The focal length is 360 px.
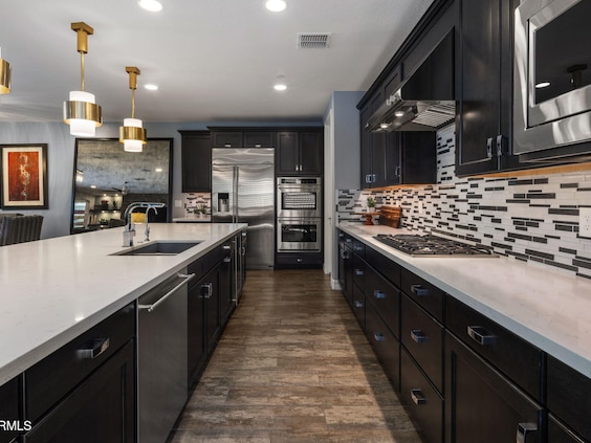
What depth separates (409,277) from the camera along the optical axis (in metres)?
1.81

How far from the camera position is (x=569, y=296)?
1.15m

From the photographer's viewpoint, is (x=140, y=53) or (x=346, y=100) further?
(x=346, y=100)

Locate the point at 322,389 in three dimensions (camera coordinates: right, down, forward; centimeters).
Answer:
(16, 102, 218)

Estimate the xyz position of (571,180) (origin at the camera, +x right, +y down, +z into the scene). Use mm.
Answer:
(1143, -169, 1500)

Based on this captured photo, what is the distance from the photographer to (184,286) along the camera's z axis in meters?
1.80

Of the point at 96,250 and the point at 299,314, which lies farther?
the point at 299,314

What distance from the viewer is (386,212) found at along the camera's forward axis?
430 cm

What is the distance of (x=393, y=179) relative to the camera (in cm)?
342

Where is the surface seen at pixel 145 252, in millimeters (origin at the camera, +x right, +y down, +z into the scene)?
(-1030, 216, 2440)

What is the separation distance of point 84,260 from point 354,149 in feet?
12.1

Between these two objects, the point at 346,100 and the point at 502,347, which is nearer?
the point at 502,347

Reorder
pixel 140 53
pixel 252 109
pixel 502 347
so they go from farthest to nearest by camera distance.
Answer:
1. pixel 252 109
2. pixel 140 53
3. pixel 502 347

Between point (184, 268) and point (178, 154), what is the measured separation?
17.2 feet

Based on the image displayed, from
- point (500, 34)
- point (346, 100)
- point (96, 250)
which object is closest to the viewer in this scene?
point (500, 34)

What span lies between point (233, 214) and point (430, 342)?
4787 mm

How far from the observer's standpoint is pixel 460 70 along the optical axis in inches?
74.9

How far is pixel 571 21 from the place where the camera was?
1014 millimetres

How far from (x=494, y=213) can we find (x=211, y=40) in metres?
2.74

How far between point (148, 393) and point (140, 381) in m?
0.11

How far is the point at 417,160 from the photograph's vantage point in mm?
3163

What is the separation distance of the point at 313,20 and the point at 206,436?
2.97m

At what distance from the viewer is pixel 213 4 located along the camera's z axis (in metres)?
2.66
